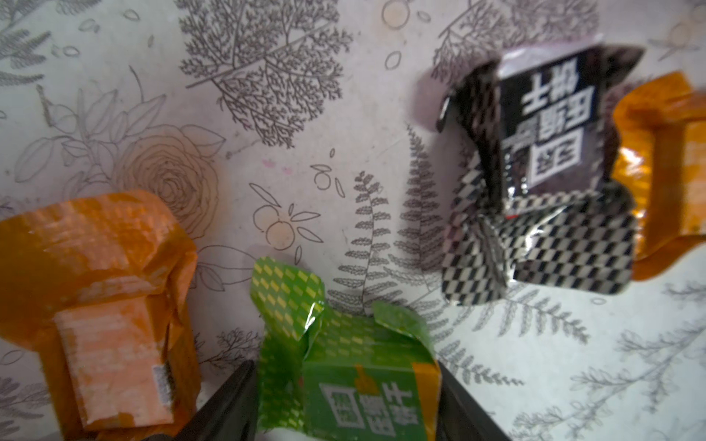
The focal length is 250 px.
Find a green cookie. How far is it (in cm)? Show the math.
Pixel: (355, 343)
Edge pixels: (260, 349), (432, 349)
Apparent span = 432 - 260 = 172 px
Real span ≈ 5.8 cm
Distance from the camera = focal length · real span / apparent span = 250 · 5.8 / 172 = 8.4 cm
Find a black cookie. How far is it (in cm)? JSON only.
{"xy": [542, 171], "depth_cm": 7.1}
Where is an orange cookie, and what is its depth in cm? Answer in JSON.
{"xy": [95, 305], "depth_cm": 7.6}
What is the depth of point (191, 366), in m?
0.090
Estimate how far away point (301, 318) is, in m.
0.078
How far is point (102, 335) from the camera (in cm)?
7.6
